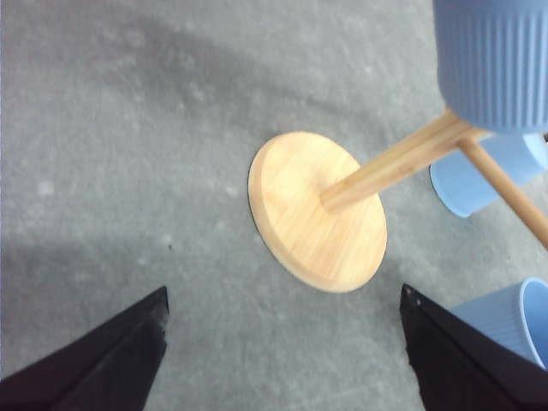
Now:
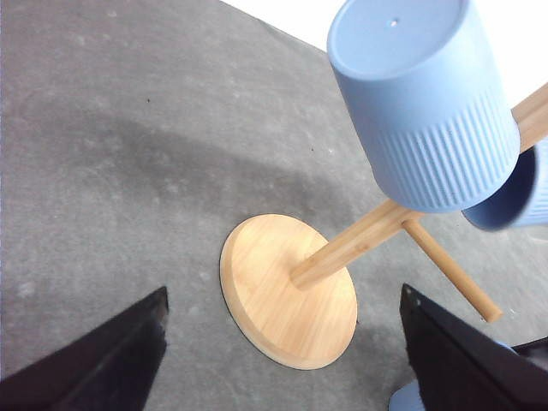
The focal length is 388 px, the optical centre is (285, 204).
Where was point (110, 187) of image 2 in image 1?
[131, 86]
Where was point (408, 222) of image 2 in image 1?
[465, 141]
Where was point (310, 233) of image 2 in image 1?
[342, 155]
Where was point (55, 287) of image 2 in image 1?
[76, 188]
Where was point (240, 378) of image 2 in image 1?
[266, 295]
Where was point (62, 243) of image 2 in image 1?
[83, 143]
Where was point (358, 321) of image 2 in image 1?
[386, 250]
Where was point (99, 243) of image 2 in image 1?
[122, 147]
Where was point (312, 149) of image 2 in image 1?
[348, 66]
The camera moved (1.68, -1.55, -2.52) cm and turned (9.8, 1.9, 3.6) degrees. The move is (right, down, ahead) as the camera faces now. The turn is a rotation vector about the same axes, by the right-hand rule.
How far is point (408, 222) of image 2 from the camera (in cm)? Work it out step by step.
Same point in image 1: (465, 141)
Lens distortion: small
Without the rotation = (465, 141) rotated by (-9.8, -1.9, -3.6) degrees = (445, 198)
Shift in x = 445 − 408 = 37 px
Pixels from centre = 445 − 285 = 160 px
Depth = (focal length × move right − pixels from centre × move ahead) / shift = (388 × 1.68 − 160 × (-2.52)) / 37 = (651.84 − (-403.2)) / 37 = 1055.04 / 37 = 28.5 cm
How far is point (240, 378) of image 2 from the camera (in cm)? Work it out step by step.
Same point in image 1: (266, 295)
Lens distortion: small
Without the rotation = (266, 295) rotated by (-9.8, -1.9, -3.6) degrees = (260, 370)
Shift in x = 260 − 240 = 20 px
Pixels from centre = 260 − 285 = -25 px
Depth = (focal length × move right − pixels from centre × move ahead) / shift = (388 × 1.68 − (-25) × (-2.52)) / 20 = (651.84 − 63) / 20 = 588.84 / 20 = 29.4 cm
